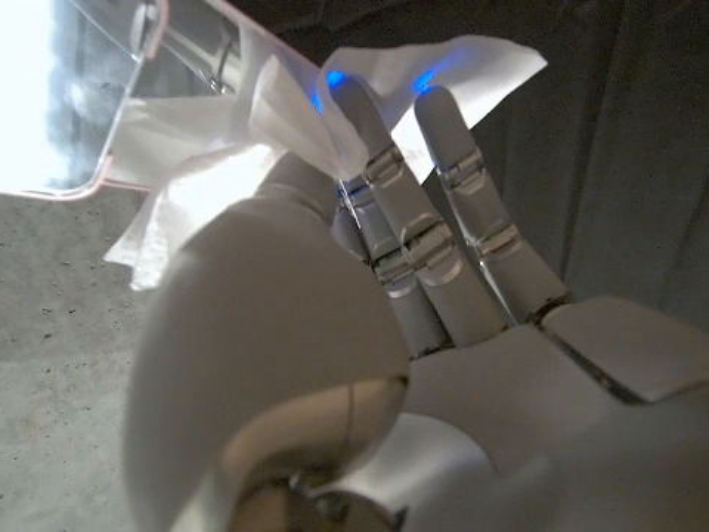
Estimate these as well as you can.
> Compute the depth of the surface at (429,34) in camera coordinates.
16.2 inches
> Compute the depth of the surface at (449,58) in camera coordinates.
4.8 inches
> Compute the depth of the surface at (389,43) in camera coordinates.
17.7 inches
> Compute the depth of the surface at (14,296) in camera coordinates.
26.4 inches
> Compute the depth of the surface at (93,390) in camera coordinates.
31.9 inches
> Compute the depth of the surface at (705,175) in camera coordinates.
10.8 inches
